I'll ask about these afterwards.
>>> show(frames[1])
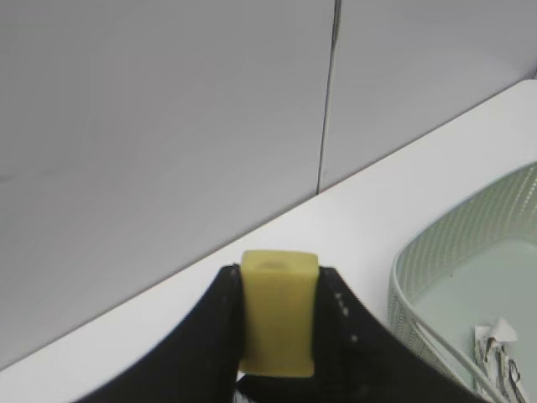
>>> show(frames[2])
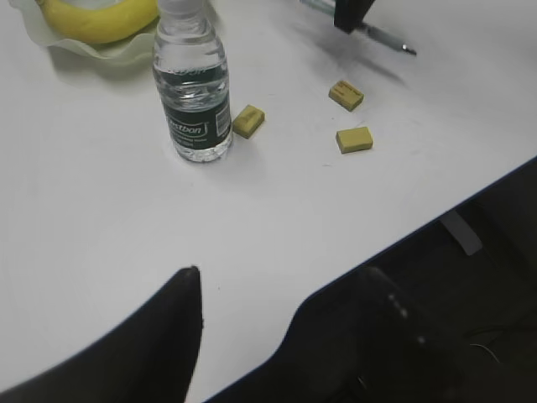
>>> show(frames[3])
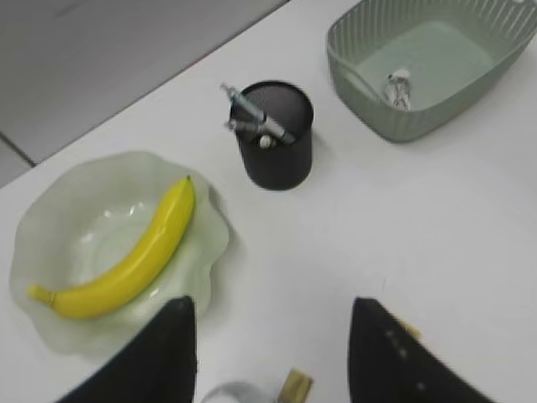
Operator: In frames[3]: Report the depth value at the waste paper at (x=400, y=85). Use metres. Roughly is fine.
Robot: 0.57 meters.
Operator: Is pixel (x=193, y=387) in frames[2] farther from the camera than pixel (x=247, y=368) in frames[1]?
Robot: Yes.
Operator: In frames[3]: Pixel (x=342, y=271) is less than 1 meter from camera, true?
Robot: Yes.
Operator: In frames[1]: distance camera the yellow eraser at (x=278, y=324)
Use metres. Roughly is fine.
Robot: 0.11 meters.
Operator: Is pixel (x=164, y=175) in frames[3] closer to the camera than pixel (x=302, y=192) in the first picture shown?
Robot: No.
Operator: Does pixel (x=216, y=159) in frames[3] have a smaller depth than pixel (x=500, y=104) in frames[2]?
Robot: No.
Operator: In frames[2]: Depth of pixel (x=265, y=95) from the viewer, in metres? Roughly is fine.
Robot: 0.45 meters.
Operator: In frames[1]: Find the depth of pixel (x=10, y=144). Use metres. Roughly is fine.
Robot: 0.21 meters.
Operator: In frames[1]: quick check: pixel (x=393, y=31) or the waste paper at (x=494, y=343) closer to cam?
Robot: The waste paper at (x=494, y=343).
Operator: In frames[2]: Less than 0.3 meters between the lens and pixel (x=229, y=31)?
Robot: No.
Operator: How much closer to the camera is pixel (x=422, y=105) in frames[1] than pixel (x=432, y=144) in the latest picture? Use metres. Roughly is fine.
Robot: 0.12 meters.
